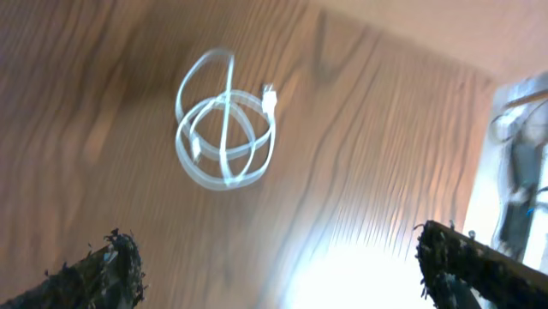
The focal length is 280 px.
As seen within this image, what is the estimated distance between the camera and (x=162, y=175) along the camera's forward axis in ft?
0.999

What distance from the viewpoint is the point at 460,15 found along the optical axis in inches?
11.94

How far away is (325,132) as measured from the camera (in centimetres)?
33.9

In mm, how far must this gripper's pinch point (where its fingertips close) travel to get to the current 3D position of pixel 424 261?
48

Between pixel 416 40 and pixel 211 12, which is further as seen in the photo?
pixel 416 40

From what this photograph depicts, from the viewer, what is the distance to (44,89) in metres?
0.293

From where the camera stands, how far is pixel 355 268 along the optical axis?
1.082 feet

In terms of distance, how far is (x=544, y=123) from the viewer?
1.370 m

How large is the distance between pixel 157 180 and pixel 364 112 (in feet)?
0.852

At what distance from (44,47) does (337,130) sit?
340 millimetres

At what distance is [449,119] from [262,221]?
282 millimetres

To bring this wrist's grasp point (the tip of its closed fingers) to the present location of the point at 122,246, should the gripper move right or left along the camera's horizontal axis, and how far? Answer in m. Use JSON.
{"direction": "left", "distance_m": 0.046}

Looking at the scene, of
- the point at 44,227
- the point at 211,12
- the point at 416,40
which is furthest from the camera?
the point at 416,40

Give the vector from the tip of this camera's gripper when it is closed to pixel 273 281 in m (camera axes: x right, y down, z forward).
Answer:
(0.003, 0.110, 0.219)

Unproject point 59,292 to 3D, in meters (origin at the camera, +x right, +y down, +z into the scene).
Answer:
(-0.048, 0.031, 0.062)

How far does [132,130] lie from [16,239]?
0.504ft

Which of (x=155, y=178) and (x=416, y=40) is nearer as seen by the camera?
(x=155, y=178)

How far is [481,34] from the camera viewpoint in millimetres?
320

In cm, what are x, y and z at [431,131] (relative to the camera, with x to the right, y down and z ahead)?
(21.1, -2.8, 36.3)

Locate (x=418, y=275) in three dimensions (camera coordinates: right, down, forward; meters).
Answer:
(0.046, 0.038, 0.087)

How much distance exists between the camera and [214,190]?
0.312 meters

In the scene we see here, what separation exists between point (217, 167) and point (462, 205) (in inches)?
12.55

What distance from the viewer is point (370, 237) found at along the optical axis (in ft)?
1.103

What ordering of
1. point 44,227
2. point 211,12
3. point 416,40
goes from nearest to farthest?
point 44,227 < point 211,12 < point 416,40

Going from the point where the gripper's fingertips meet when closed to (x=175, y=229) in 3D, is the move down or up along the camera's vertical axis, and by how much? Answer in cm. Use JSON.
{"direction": "down", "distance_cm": 4.8}

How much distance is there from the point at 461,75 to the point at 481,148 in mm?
103

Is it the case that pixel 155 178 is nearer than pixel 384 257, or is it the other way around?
pixel 155 178
